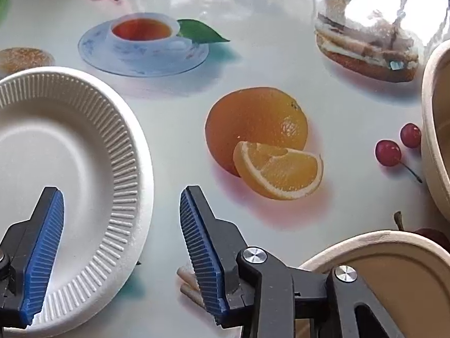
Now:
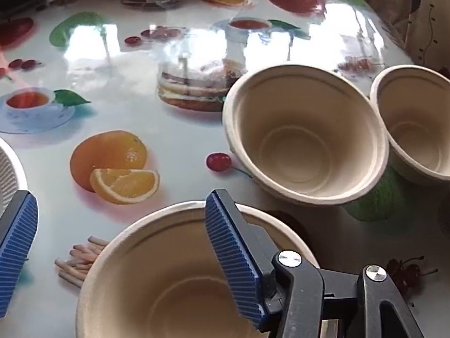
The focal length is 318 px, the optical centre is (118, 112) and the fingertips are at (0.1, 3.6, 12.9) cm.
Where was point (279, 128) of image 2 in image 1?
out of view
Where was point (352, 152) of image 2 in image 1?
out of view
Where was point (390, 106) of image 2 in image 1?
out of view
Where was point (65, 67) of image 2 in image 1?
out of view
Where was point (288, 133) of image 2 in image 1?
out of view
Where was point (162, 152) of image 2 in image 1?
[325, 128]
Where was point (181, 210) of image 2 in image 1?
[374, 244]
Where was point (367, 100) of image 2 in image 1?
out of view
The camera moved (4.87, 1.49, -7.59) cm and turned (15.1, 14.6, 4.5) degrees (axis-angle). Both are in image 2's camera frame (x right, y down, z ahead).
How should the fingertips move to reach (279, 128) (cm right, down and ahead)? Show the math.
In image 1: out of view, so can't triangulate
Depth by eye ≈ 24.7 cm
Right of the camera ≈ 13.8 cm
Down from the camera ≈ 1.3 cm
Offset = (right, down, depth) - fingertips = (13.8, 1.3, 24.7) - (0.1, 3.6, 12.9) = (13.7, -2.3, 11.8) cm
Between the fingers? no
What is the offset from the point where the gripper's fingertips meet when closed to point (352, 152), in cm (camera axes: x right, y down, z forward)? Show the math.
In image 1: out of view, so can't triangulate
Depth by eye ≈ 20.1 cm
Right of the camera ≈ 18.5 cm
Down from the camera ≈ 3.1 cm
Offset = (right, down, depth) - fingertips = (18.5, 3.1, 20.1) - (0.1, 3.6, 12.9) = (18.4, -0.5, 7.2) cm
Between the fingers? no
